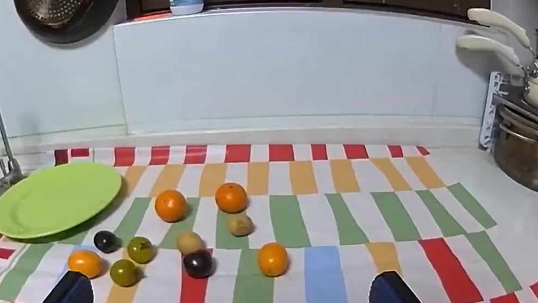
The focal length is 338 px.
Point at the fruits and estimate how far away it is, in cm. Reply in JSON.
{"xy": [170, 206], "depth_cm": 41.0}
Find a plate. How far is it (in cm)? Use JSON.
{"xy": [57, 200], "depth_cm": 47.5}
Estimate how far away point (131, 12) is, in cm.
56.4
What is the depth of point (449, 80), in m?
0.532
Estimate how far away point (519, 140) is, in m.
0.421
